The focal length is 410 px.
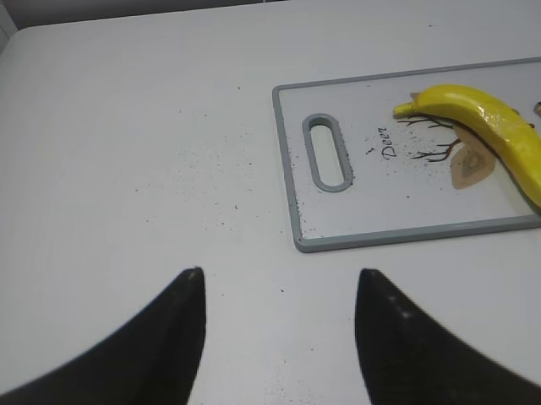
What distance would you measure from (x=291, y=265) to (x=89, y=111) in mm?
312

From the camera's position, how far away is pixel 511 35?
0.539m

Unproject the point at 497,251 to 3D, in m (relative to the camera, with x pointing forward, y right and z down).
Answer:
(0.359, 0.192, 0.053)

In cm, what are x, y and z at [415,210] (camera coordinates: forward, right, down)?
(38.2, 13.0, 1.8)

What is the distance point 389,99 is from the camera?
18.56 inches

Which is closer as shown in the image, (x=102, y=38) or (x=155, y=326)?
(x=155, y=326)

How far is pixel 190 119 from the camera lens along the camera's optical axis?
1.566ft

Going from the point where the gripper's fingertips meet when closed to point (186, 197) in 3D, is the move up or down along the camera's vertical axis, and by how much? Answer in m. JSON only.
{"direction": "up", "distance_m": 0.026}

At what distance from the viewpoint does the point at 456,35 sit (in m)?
0.545

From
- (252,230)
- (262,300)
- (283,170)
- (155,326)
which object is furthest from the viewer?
(283,170)

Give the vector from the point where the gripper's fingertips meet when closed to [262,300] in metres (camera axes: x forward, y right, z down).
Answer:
(0.223, -0.011, 0.059)

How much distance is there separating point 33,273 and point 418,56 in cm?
48.6

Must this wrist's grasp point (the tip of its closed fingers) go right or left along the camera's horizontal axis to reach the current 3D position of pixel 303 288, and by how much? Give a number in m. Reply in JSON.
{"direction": "right", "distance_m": 0.023}

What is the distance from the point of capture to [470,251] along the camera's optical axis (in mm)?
360

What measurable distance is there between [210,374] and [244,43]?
41.8cm

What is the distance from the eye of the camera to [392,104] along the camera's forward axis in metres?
0.467

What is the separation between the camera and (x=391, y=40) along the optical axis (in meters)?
0.546

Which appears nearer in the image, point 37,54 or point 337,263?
point 337,263

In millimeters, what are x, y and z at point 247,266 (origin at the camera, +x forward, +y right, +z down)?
(363, -23, 66)

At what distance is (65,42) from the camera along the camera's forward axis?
583mm

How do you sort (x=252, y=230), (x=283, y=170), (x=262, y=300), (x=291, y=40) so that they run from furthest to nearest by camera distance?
(x=291, y=40), (x=283, y=170), (x=252, y=230), (x=262, y=300)

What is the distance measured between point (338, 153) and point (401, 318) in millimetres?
350

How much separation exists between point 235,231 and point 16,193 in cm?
23.2

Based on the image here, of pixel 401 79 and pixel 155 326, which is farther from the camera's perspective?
pixel 401 79

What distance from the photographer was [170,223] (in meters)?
0.394

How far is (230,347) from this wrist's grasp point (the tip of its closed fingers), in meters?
0.224

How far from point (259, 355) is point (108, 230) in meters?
0.185
